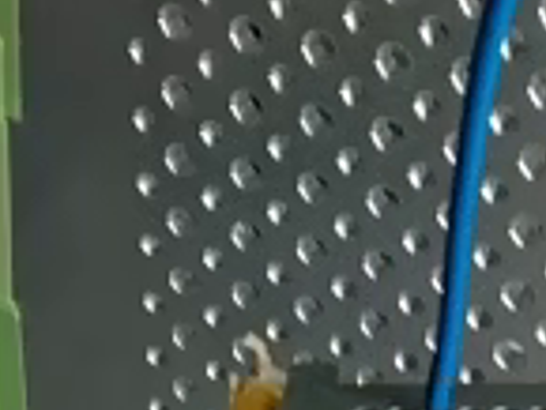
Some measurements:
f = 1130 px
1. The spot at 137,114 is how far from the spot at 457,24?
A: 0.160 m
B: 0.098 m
B
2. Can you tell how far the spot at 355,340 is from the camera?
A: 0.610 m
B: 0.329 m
B
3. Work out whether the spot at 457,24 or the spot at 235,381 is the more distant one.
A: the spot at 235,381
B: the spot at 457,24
A
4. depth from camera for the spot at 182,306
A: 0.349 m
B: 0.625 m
A
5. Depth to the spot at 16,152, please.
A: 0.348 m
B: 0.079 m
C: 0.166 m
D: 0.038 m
A
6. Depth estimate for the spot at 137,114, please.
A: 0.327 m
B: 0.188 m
A
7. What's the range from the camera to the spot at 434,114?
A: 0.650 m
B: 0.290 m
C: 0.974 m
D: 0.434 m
B
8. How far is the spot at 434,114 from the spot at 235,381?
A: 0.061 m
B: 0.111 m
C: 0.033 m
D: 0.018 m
B
